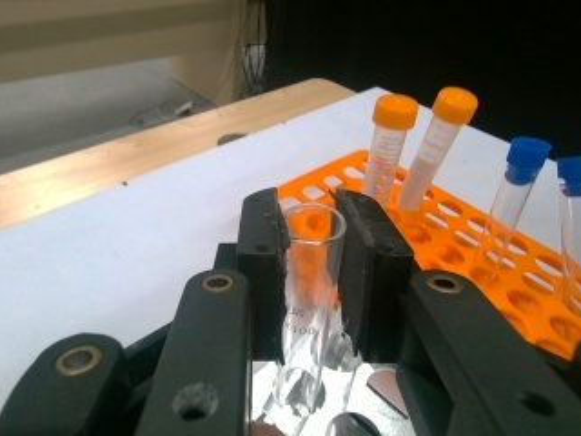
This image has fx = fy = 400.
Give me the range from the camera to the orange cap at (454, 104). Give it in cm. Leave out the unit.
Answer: 20.8
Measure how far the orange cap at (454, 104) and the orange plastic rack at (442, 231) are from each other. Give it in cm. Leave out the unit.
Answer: 8.3
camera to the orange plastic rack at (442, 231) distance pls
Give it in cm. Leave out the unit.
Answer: 25.2
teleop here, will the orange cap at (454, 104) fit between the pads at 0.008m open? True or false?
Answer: False.
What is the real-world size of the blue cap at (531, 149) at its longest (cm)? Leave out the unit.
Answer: 2.3
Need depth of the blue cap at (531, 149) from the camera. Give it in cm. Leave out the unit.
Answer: 18.2
